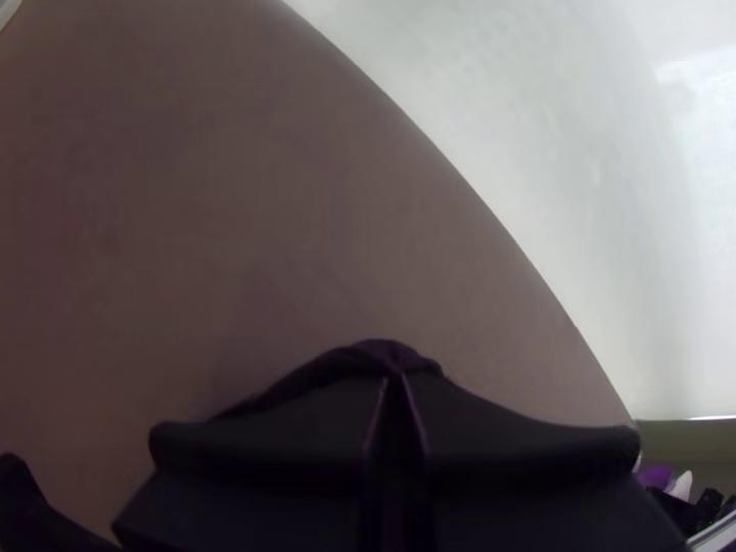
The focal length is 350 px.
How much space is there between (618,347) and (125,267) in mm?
803

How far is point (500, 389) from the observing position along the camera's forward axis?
0.27m

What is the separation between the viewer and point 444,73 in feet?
1.05

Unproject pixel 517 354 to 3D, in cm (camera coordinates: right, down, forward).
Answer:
(13.5, 7.1, 29.4)

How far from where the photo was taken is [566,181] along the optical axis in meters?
0.37

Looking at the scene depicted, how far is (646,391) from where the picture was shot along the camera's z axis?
27.67 inches

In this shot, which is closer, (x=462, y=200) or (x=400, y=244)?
(x=400, y=244)

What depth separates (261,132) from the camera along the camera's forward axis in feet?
0.59

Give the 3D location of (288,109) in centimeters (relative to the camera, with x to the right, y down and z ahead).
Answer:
(-4.9, -10.0, 19.3)

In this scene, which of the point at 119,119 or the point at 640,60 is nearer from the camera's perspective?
the point at 119,119

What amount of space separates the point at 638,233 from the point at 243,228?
475mm

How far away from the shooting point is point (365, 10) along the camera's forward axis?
28.4cm

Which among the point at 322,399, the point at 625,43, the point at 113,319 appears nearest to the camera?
the point at 322,399

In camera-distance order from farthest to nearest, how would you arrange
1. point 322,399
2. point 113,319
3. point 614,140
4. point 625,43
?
1. point 614,140
2. point 625,43
3. point 113,319
4. point 322,399

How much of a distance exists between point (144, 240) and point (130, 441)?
0.301 ft

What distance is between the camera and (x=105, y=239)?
0.13 m

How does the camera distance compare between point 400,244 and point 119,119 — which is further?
point 400,244

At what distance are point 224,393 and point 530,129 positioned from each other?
0.38m

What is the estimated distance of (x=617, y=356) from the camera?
62.2 centimetres

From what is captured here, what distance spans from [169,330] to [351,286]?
103 mm

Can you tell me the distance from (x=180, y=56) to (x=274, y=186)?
0.10 m

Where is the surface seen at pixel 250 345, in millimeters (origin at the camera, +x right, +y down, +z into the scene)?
(-57, 33, 164)

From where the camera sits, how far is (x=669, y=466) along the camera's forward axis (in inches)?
16.70
